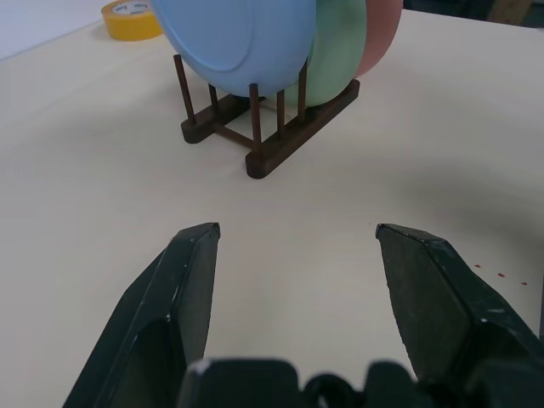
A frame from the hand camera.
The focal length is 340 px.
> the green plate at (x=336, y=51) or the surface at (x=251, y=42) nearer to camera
Should be the surface at (x=251, y=42).
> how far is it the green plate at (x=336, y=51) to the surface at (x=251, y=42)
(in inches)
Best guess: 3.8 in.
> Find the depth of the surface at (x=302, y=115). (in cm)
About 34.8 cm.
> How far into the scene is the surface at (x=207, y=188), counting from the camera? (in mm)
Maybe 315 mm.
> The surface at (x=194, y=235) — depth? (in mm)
I'd say 81 mm.
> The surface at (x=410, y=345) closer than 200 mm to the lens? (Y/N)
Y
